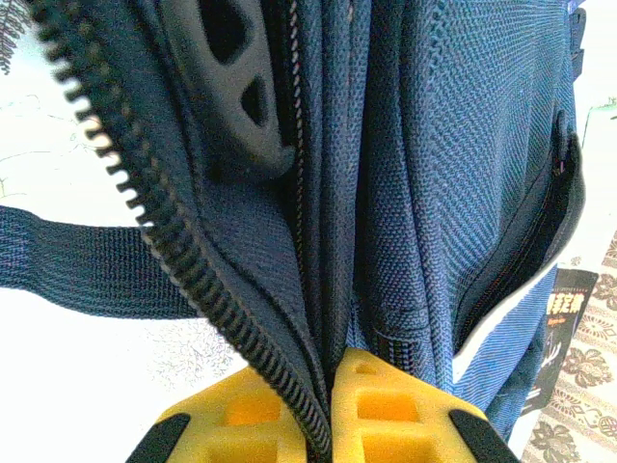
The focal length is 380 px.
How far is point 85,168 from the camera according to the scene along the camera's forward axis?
0.14 metres

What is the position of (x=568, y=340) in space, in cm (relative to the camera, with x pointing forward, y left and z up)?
(52.3, -36.1, -15.2)

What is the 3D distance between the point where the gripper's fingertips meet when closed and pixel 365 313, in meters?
0.02

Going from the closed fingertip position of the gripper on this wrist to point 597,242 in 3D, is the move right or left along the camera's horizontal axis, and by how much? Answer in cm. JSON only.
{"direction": "right", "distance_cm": 42.5}

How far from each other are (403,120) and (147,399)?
0.18m

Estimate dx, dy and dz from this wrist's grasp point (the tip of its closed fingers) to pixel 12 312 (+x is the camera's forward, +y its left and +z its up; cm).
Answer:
(4.4, 11.3, 0.5)

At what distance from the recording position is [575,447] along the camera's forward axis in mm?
615

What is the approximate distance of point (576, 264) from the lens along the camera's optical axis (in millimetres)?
526

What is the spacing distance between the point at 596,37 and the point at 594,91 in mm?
58

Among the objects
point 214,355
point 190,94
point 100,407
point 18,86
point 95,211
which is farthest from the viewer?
point 214,355

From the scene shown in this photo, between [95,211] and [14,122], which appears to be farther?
[95,211]

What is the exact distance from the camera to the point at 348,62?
6.6 centimetres

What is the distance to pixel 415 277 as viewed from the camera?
0.09 m

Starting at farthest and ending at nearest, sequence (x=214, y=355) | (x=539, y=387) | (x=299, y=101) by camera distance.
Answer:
1. (x=539, y=387)
2. (x=214, y=355)
3. (x=299, y=101)

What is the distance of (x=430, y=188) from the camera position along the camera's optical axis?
0.08 m

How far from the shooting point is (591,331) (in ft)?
2.12

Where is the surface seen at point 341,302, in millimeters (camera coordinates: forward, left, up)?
(78, -6, -15)

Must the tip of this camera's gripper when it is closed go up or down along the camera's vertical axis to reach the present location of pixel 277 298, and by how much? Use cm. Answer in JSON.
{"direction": "up", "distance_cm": 2.3}

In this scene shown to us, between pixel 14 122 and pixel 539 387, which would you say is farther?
pixel 539 387

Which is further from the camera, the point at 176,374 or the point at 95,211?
the point at 176,374

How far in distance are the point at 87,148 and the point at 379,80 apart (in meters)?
0.12

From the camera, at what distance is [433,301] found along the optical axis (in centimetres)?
9.0

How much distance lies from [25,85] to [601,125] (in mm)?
535

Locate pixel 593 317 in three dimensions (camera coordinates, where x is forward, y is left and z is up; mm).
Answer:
(649, -492, -150)

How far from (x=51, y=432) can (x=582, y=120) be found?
52.5cm

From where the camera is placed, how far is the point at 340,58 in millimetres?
65

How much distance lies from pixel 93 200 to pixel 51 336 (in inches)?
2.24
